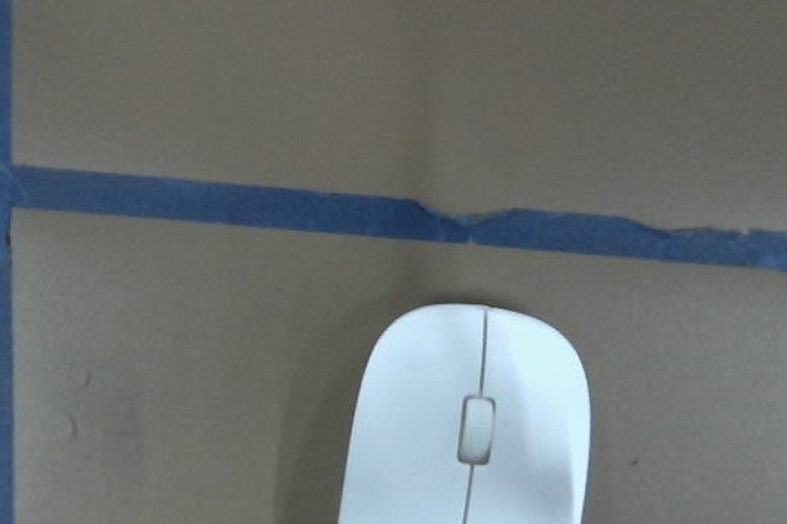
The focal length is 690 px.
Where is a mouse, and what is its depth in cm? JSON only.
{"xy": [468, 466], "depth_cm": 16.4}
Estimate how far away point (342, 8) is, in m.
0.163
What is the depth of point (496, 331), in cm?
16.5
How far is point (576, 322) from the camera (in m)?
0.179
